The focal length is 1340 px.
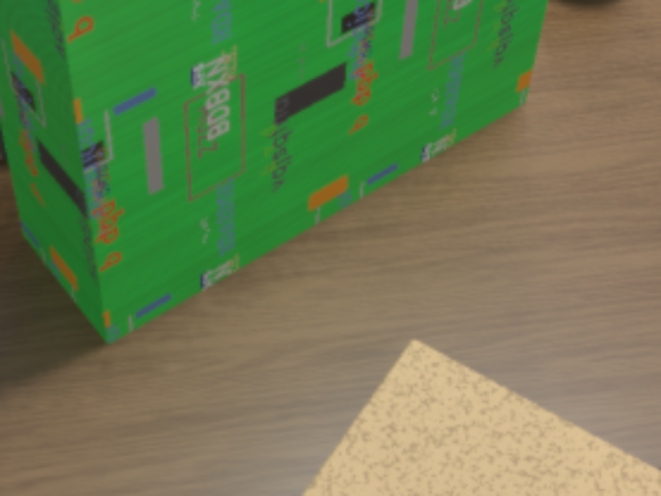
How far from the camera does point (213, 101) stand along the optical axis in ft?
1.329

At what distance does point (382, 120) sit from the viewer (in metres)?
0.477

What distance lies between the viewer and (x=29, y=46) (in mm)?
373

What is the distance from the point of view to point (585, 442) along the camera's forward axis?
1.388ft

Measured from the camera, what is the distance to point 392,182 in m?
0.511

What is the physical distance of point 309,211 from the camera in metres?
0.486
